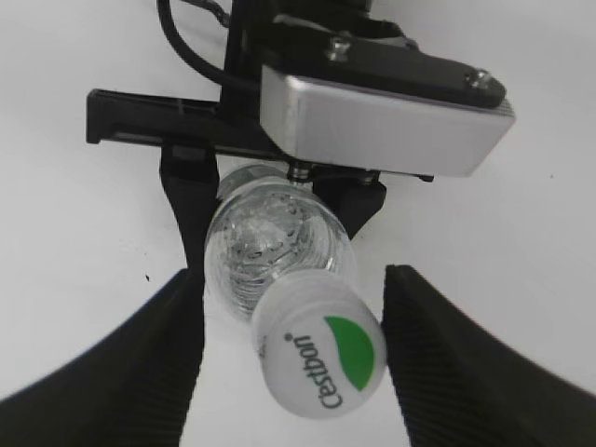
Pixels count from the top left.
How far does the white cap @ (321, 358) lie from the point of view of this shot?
10.7 cm
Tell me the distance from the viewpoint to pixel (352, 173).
20.4 cm
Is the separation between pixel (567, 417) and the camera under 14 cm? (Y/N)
Y
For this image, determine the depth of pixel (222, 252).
17.6 cm
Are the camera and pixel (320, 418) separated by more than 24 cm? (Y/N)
N
